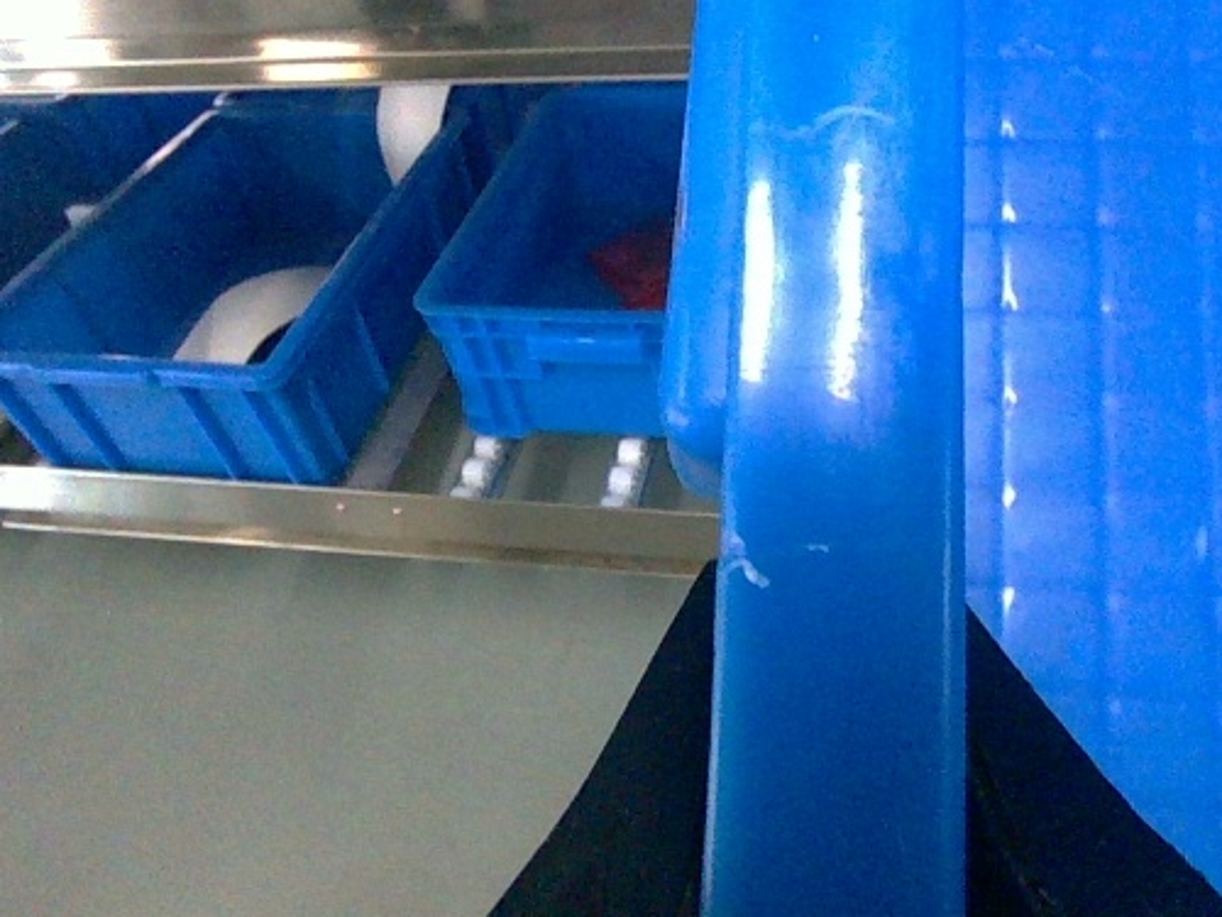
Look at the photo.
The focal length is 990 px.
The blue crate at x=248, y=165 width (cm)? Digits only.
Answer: 50.0
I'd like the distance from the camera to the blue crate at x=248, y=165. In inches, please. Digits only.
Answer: 45.1
